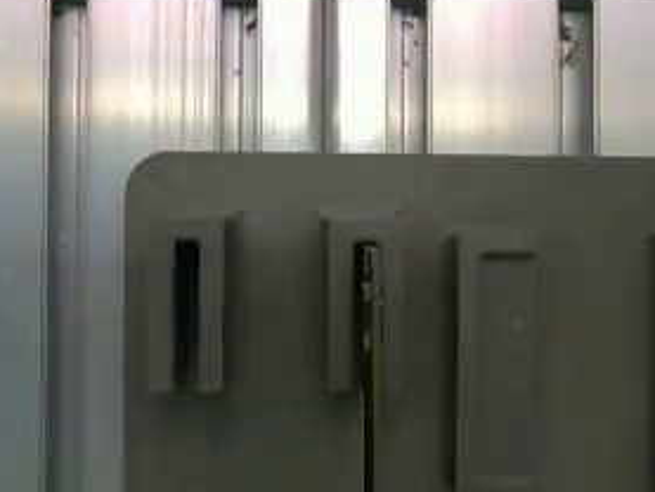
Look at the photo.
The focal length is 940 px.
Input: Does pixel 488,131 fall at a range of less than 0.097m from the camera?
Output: No.
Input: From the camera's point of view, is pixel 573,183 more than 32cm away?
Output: No.
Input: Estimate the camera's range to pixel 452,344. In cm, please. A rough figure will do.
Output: Approx. 21cm.
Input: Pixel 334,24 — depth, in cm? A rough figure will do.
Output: Approx. 22cm.
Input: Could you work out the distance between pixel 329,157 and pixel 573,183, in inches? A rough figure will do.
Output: Approx. 2in.
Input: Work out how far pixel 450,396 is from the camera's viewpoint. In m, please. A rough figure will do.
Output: Approx. 0.21m.
